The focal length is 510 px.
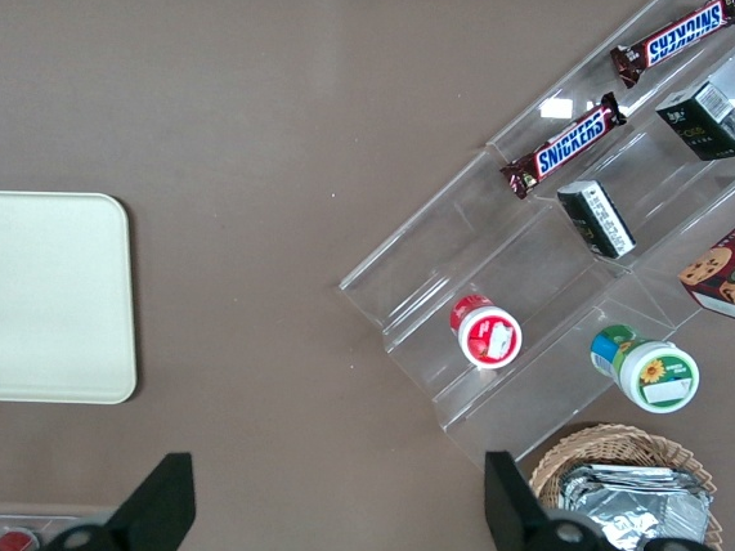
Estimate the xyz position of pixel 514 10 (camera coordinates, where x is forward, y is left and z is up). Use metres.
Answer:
(0.550, -0.157, 0.283)

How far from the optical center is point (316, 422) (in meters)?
0.628

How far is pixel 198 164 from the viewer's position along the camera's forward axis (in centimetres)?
58.6

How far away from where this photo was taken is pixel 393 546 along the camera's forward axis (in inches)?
25.66

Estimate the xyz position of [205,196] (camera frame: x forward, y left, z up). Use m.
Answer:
(0.591, 0.186, 0.091)

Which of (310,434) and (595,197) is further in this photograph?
(310,434)

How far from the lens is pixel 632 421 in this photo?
0.616m

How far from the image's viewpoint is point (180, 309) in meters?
0.611

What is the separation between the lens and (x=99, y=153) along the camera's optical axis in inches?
23.16

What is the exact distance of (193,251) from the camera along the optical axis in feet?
1.969

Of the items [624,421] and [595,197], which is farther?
[624,421]

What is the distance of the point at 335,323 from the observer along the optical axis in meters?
0.607

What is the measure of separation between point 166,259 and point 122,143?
138mm

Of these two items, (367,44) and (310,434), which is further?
(310,434)

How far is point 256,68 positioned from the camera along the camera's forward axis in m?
0.567

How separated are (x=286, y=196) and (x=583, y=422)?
447mm

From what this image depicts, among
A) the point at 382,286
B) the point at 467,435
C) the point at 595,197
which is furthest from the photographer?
the point at 382,286

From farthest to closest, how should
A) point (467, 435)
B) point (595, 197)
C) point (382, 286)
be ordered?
point (382, 286) → point (467, 435) → point (595, 197)

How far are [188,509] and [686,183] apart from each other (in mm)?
607

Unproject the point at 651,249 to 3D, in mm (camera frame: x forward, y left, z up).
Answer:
(533, -298, 28)

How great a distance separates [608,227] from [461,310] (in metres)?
0.144

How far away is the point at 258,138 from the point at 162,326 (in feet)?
0.820

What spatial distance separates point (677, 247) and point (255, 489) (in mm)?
564
